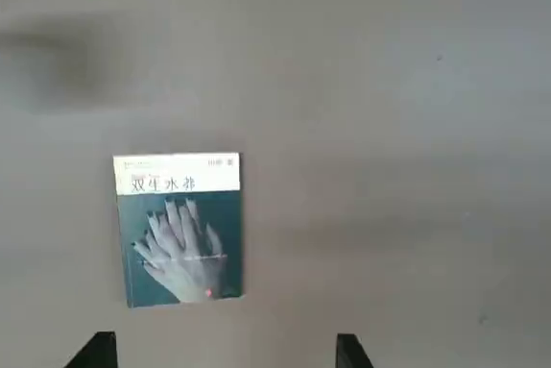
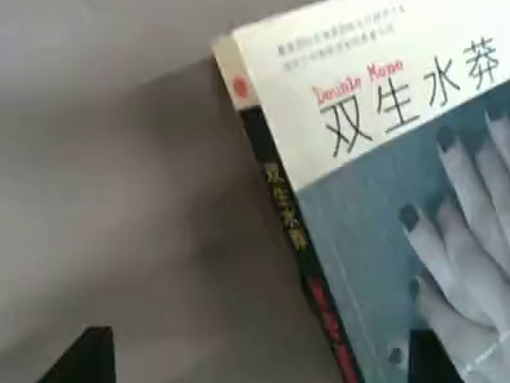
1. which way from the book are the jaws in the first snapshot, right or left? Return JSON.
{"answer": "right"}
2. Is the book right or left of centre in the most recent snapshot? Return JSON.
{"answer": "right"}
